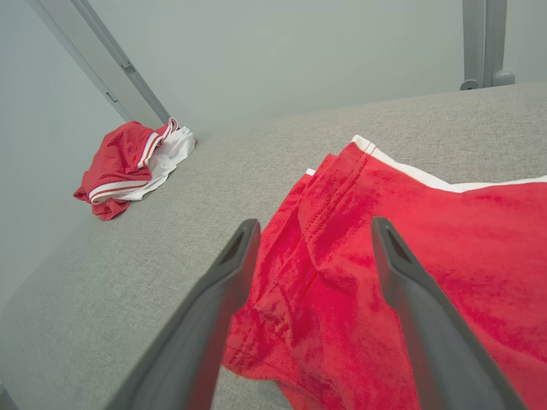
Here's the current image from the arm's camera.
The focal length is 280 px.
Q1. how far is the surface at (320, 87) from the surface at (170, 279) in real life
A rough figure will do.
A1. 0.63m.

Q2. Which is nearer in depth, the surface at (97, 167) or the surface at (170, 279)?
A2. The surface at (170, 279).

Q3. I want to know how far the surface at (292, 327) is from the camera. A rough figure will do.
A3. 0.13m.

